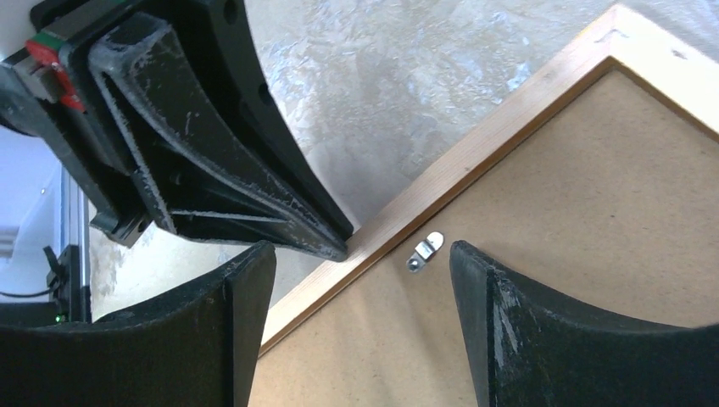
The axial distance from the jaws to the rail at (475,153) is 0.032 m.
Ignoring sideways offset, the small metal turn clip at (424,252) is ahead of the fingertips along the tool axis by 0.007 m.
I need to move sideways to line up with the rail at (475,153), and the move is 0.047 m right.
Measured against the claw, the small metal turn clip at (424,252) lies right.
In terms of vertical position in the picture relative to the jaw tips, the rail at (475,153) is further up.
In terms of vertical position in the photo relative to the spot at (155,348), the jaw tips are further up.
